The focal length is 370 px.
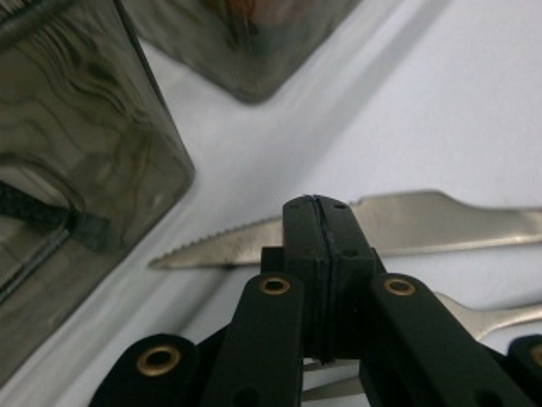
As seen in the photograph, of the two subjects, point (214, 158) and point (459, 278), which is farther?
point (214, 158)

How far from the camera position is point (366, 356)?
0.073m

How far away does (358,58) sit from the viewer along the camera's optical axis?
0.487ft

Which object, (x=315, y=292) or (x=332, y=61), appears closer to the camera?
(x=315, y=292)

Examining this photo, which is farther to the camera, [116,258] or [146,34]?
[146,34]

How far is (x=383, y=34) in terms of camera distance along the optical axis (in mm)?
152

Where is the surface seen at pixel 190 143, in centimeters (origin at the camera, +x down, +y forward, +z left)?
(-2.2, 13.8, 3.0)

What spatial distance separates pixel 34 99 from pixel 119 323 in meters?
0.074

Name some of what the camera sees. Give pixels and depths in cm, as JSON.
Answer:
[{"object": "knife blade", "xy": [432, 223], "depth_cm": 11.8}]

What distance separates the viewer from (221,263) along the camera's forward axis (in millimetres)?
119

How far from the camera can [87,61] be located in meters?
0.072

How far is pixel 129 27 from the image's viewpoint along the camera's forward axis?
77mm

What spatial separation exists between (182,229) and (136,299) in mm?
26

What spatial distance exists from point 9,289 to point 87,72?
5.5 cm

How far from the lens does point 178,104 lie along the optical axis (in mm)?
146

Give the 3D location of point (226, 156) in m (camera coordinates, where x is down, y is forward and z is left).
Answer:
(-0.017, 0.135, 0.016)

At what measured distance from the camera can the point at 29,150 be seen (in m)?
0.072

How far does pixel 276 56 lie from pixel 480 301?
10.4 centimetres
